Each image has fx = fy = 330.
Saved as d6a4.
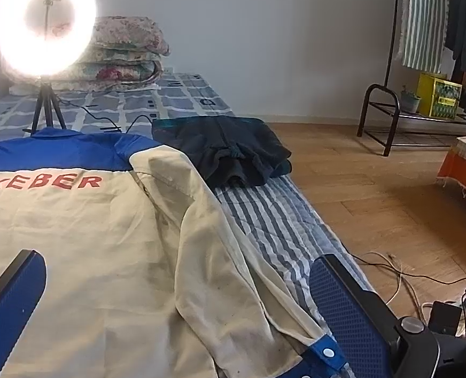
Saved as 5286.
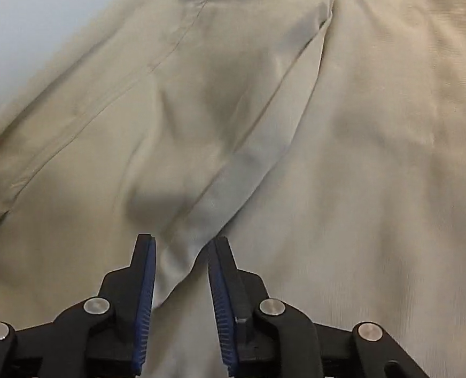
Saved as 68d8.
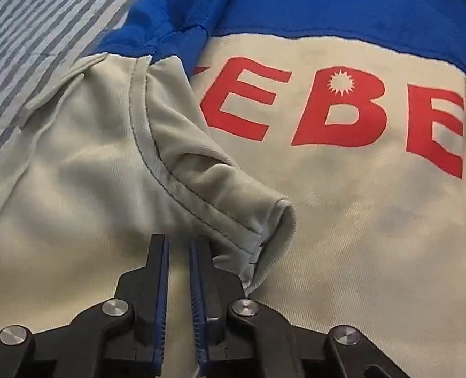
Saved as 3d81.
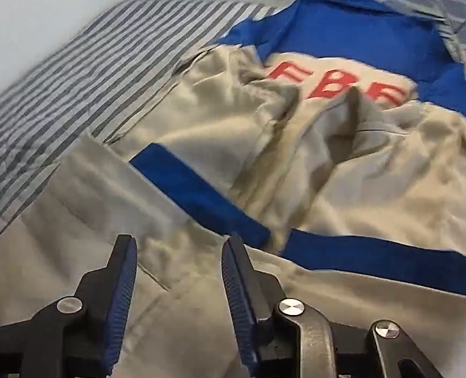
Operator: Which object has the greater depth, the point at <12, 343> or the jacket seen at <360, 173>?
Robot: the jacket seen at <360, 173>
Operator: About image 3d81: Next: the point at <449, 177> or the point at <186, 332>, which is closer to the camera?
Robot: the point at <186, 332>
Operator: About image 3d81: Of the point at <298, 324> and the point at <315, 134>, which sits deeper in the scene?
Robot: the point at <315, 134>
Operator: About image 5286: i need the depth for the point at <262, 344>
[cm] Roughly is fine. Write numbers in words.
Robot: eight centimetres
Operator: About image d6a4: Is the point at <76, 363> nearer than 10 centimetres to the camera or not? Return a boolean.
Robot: false
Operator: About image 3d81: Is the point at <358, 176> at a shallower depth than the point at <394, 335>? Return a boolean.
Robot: false
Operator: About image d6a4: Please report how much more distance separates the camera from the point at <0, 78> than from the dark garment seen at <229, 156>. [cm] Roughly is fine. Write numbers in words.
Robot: thirty-nine centimetres
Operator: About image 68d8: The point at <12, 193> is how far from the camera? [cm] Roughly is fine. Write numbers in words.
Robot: thirteen centimetres
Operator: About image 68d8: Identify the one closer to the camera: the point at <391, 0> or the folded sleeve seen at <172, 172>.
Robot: the folded sleeve seen at <172, 172>
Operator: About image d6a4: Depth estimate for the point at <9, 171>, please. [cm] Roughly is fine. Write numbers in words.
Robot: sixty-two centimetres
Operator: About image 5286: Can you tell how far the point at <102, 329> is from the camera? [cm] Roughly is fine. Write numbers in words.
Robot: seven centimetres
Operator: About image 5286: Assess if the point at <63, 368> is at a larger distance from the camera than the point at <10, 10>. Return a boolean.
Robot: false
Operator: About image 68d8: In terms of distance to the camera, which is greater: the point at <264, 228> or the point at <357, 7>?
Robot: the point at <357, 7>
